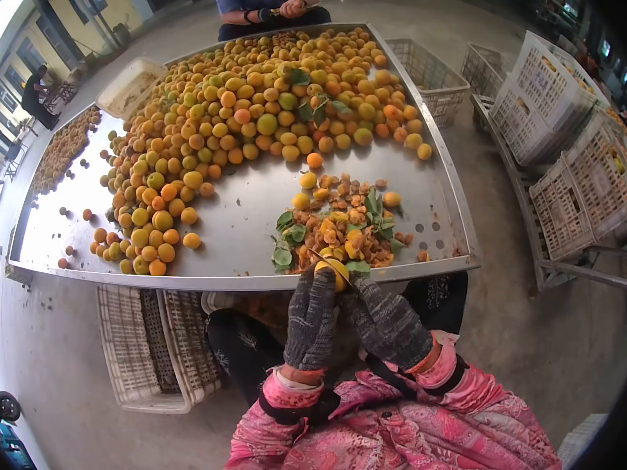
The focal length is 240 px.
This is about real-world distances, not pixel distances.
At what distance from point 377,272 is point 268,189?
0.973 feet

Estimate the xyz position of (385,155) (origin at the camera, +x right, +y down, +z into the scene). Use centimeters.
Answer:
(18.5, -19.7, 56.5)

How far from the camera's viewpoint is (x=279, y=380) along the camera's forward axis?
25.4 cm

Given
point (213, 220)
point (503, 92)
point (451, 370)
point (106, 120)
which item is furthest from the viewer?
point (106, 120)

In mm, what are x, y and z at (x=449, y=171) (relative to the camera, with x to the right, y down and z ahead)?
(295, -133, 446)

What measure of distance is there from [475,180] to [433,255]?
714mm

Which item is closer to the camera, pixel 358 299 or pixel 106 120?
pixel 358 299

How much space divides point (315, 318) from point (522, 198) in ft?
3.234

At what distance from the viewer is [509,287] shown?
0.711 meters

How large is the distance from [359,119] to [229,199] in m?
0.368

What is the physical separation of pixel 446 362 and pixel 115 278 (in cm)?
66.0

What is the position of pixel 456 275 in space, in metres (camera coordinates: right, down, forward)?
(0.306, 0.089, 0.443)

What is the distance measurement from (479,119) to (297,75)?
3.123 ft

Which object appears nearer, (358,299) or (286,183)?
(358,299)

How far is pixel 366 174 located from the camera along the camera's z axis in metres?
0.542

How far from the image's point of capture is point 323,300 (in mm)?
250

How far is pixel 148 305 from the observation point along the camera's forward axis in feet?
2.675

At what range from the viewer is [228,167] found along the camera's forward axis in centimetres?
55.4

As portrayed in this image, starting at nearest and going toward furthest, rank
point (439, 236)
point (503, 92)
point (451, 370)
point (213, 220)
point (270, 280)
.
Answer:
point (451, 370) → point (270, 280) → point (439, 236) → point (213, 220) → point (503, 92)

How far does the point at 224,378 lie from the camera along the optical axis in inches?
29.53

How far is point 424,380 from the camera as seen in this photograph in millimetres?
238

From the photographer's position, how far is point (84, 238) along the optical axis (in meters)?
0.526

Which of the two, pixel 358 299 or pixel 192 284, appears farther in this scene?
pixel 192 284
